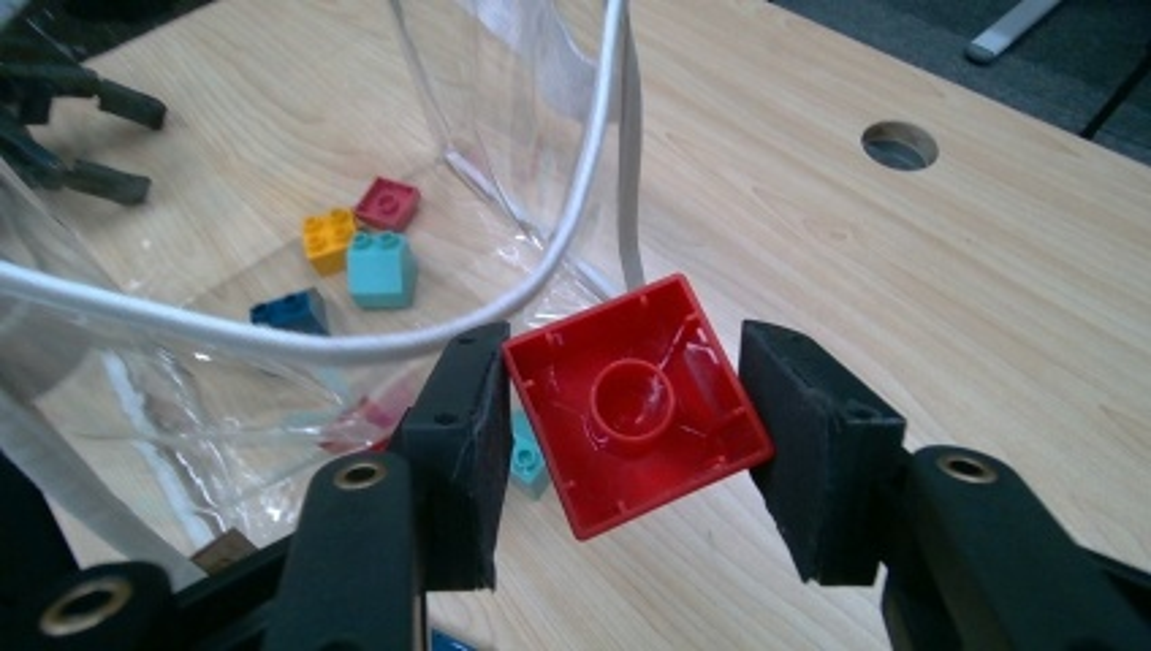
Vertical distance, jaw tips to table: 186 millimetres
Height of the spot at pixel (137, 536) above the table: 87 millimetres
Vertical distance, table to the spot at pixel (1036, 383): 0 millimetres
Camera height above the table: 287 millimetres
